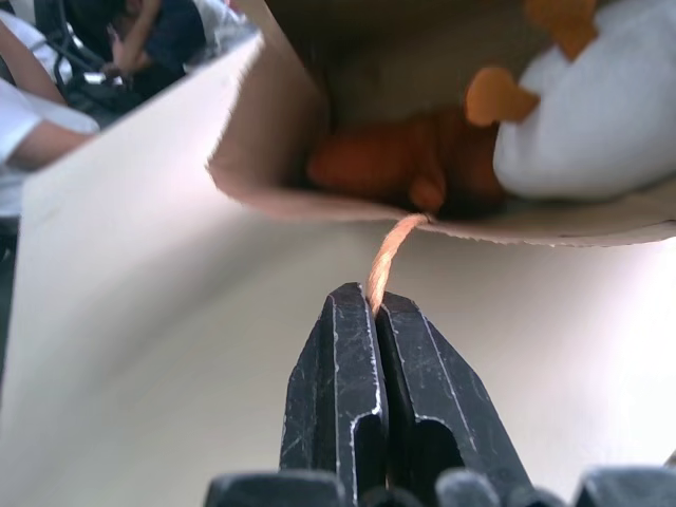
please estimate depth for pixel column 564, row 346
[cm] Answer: 15.4
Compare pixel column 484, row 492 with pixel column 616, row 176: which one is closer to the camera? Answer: pixel column 484, row 492
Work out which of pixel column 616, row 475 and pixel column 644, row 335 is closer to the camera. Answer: pixel column 616, row 475
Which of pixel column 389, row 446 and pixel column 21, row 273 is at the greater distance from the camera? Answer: pixel column 21, row 273
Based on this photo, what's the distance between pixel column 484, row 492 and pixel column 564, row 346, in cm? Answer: 12.3
